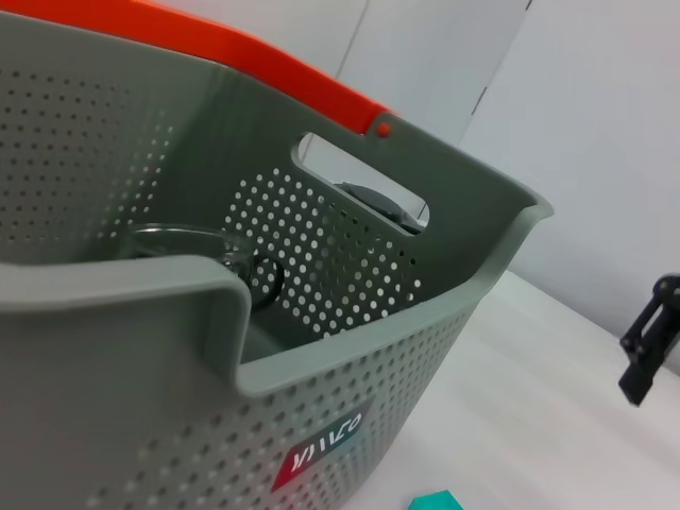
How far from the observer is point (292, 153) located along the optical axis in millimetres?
454

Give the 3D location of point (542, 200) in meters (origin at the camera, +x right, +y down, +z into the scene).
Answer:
(0.113, -0.032, 0.351)

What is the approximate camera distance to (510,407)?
1.841ft

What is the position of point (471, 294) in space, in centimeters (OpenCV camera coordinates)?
(6.1, 1.6, 28.6)

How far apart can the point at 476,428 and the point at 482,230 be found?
0.195m

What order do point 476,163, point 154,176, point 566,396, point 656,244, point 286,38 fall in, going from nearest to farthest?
point 476,163 → point 154,176 → point 286,38 → point 566,396 → point 656,244

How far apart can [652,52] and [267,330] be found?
62.8cm

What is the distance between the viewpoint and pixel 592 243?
34.25 inches

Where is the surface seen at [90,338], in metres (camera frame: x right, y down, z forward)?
(-0.042, 0.014, 0.112)

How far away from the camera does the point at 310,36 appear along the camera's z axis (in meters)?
0.553

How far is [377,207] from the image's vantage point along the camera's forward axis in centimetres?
47.8

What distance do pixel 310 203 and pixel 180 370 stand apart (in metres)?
0.318

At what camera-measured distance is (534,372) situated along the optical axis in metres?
0.646

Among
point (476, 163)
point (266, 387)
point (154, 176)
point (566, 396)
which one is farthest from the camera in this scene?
point (566, 396)

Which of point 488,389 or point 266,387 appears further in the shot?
point 488,389

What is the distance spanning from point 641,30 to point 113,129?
683 mm

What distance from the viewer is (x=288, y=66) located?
443mm

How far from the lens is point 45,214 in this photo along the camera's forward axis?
0.401m

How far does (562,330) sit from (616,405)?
0.144m

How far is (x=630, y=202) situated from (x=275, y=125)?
57.2 centimetres

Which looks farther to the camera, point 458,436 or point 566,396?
point 566,396

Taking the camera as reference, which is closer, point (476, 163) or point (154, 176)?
point (476, 163)

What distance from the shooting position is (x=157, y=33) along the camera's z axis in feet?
1.289
